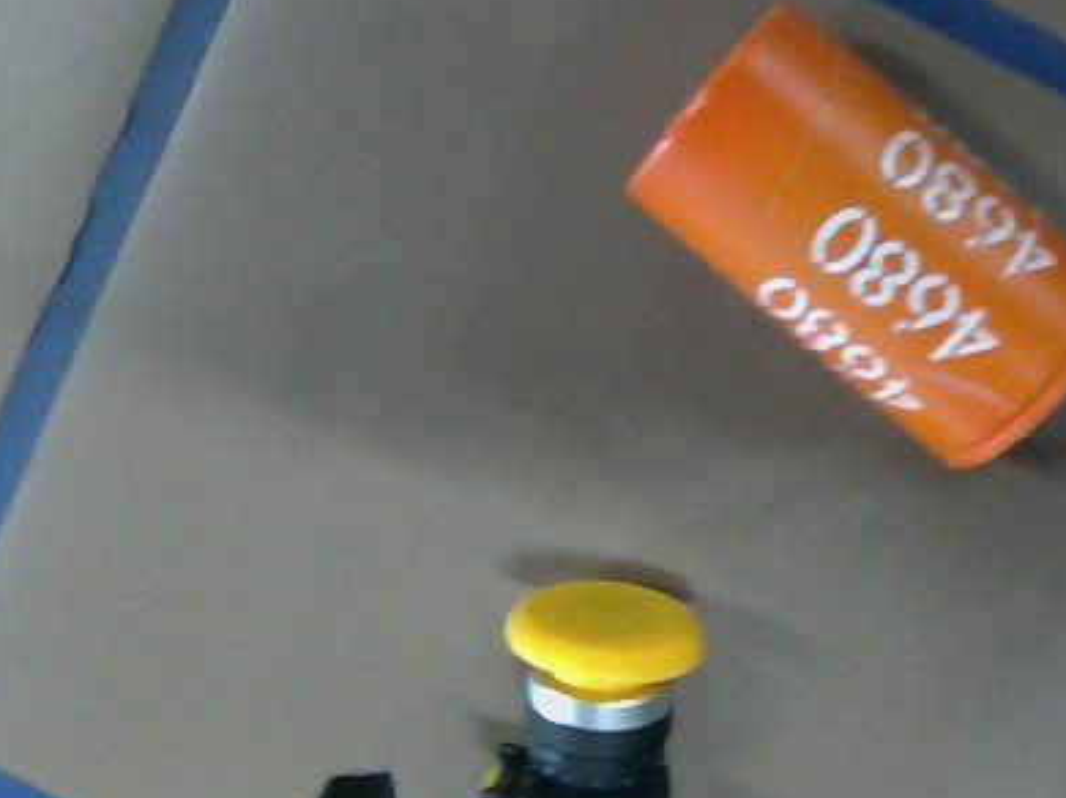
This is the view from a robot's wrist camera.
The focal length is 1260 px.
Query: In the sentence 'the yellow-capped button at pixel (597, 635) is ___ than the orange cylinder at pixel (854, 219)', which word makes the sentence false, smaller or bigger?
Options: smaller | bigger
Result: bigger
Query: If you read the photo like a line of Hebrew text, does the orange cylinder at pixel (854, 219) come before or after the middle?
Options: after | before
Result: before
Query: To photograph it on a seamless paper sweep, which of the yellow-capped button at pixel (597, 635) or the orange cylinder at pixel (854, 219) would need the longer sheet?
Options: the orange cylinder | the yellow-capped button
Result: the orange cylinder
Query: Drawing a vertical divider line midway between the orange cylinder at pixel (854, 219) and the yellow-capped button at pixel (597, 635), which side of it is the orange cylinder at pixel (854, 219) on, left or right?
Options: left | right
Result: right
